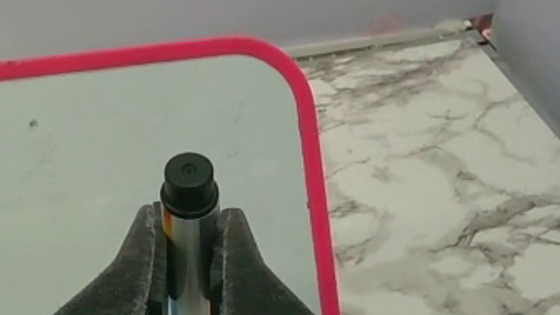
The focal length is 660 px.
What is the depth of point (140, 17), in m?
0.61
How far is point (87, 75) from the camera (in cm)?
20.1
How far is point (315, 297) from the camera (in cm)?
19.7
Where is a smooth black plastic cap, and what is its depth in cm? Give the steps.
Pixel: (187, 192)
Edges: (189, 154), (189, 217)
Span in the image = 217 - 154 = 63 px
True span: about 1.2 cm
Depth = focal length * true span / span in the image = 660 * 1.2 / 63 = 12.6 cm
